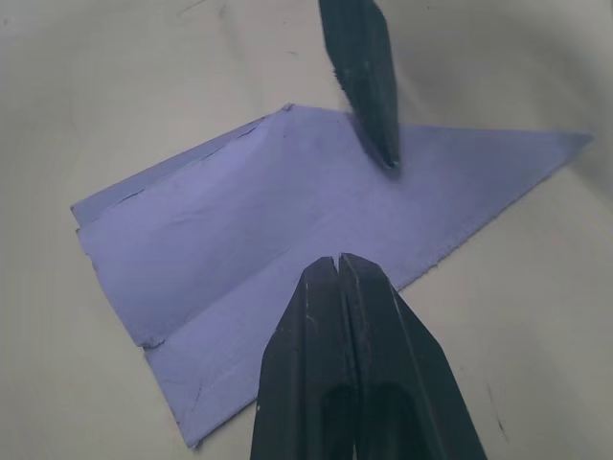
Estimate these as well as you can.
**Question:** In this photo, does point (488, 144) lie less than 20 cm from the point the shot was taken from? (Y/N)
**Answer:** Y

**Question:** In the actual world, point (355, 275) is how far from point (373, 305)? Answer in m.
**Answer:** Roughly 0.009 m

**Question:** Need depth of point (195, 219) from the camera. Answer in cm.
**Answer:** Roughly 11.8 cm

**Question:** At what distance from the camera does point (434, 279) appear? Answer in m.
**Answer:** Roughly 0.108 m

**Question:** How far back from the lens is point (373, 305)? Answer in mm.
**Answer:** Roughly 70 mm

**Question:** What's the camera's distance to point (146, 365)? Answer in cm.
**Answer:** Roughly 9.6 cm

